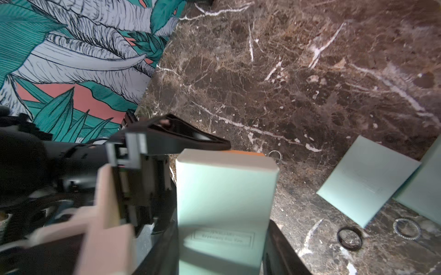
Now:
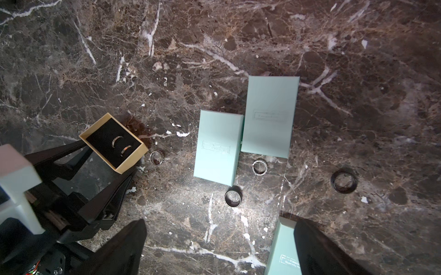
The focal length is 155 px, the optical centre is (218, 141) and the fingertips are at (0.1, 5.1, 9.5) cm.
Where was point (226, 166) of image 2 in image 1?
[366, 205]
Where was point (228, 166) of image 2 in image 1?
[369, 206]
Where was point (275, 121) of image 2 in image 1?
out of view
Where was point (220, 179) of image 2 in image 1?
[352, 215]
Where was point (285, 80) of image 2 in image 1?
out of view
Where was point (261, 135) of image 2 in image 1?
out of view
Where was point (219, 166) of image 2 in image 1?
[357, 200]
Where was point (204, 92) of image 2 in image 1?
[360, 119]
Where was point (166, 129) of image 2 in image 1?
[295, 136]
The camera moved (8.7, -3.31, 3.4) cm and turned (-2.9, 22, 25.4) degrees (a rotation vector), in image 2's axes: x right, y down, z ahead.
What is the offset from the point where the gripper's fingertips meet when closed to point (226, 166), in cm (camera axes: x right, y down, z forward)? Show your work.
Same point in image 1: (366, 205)
Lens distortion: small
Without the rotation = (366, 205) rotated by (2.9, -22, -25.4) degrees = (288, 141)
Parallax in x = 288 − 226 = 62 px
Pixels from centre = 288 − 218 = 70 px
Depth = (focal length × move right − pixels from centre × move ahead) / parallax = (155 × 8.7 − 70 × 3.4) / 62 = (1348.5 − 238) / 62 = 1110.5 / 62 = 17.9 cm
Right of the camera = (x − centre x) × depth / focal length = (226 − 218) × 17.9 / 155 = 0.9 cm
Down from the camera = (y − centre y) × depth / focal length = (166 − 141) × 17.9 / 155 = 2.9 cm
Offset = (right, down, depth) − fingertips = (0.9, 2.9, 17.9) − (0.1, 5.1, 9.5) = (0.8, -2.2, 8.4) cm
Between the fingers? no
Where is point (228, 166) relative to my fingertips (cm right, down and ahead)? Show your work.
Same point in image 1: (369, 206)
Lens distortion: small
Without the rotation = (369, 206) rotated by (2.9, -22, -25.4) degrees = (289, 141)
Parallax in x = 289 − 228 = 61 px
Pixels from centre = 289 − 218 = 71 px
Depth = (focal length × move right − pixels from centre × move ahead) / parallax = (155 × 8.7 − 71 × 3.4) / 61 = (1348.5 − 241.4) / 61 = 1107.1 / 61 = 18.1 cm
Right of the camera = (x − centre x) × depth / focal length = (228 − 218) × 18.1 / 155 = 1.2 cm
Down from the camera = (y − centre y) × depth / focal length = (166 − 141) × 18.1 / 155 = 2.9 cm
Offset = (right, down, depth) − fingertips = (1.2, 2.9, 18.1) − (0.1, 5.1, 9.5) = (1.1, -2.2, 8.6) cm
Between the fingers? no
